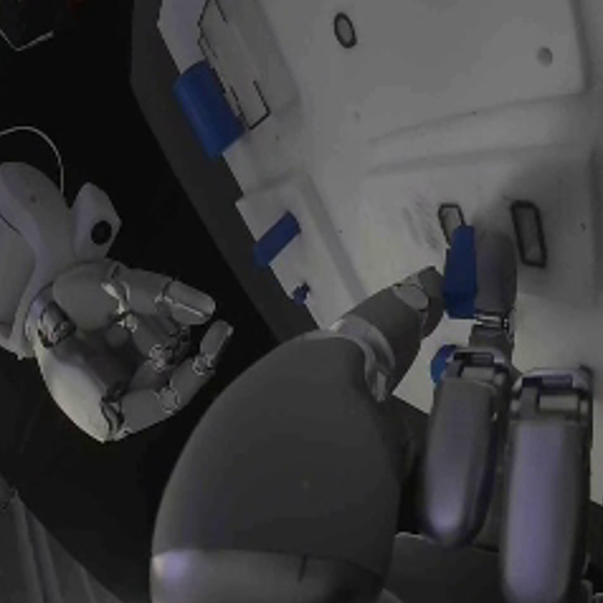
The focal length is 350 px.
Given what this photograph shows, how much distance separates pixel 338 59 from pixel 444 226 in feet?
0.253

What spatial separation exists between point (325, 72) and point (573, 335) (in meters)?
0.151

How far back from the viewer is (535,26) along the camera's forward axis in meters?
0.068

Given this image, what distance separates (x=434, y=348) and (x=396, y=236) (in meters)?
0.084

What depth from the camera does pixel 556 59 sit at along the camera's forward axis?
6.8 cm

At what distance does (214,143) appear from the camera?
0.264 metres

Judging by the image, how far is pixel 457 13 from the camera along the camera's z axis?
0.281 feet

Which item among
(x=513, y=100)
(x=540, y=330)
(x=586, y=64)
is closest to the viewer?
(x=586, y=64)

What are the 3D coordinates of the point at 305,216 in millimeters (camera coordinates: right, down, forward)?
(2, -48, 243)

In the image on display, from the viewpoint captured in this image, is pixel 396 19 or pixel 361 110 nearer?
pixel 396 19

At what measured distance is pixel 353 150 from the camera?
0.180 m

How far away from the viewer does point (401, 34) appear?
0.107 meters

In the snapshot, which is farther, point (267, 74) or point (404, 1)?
point (267, 74)

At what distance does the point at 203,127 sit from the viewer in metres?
0.259

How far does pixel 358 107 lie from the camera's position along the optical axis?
14.7 centimetres

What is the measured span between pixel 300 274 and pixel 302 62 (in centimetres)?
17.1

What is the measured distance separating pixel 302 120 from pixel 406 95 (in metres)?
0.094

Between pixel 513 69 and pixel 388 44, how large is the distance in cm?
4.9

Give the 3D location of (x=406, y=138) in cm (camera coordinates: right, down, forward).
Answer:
(4.4, -6.0, 14.3)

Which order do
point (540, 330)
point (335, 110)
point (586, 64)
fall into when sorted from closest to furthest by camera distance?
point (586, 64)
point (540, 330)
point (335, 110)

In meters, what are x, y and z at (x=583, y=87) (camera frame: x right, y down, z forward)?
(0.072, -0.051, 0.065)

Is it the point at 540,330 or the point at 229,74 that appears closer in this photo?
the point at 540,330

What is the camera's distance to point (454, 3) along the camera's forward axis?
0.084 m
